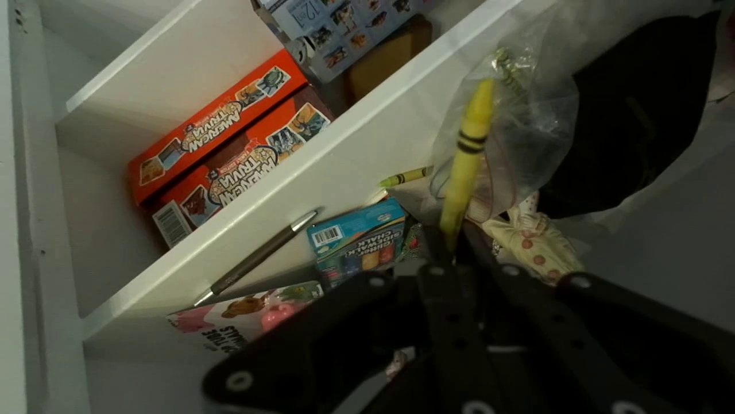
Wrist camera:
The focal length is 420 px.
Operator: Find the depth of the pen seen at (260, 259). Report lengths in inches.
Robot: 14.1 inches
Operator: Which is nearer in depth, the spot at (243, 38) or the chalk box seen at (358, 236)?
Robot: the chalk box seen at (358, 236)
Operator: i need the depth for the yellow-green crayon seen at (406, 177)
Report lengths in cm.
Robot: 38.2 centimeters
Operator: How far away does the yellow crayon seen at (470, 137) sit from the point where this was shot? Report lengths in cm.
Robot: 13.2 centimeters
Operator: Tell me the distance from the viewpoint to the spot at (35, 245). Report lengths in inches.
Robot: 14.0 inches
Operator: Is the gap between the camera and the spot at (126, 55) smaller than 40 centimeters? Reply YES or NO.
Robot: NO
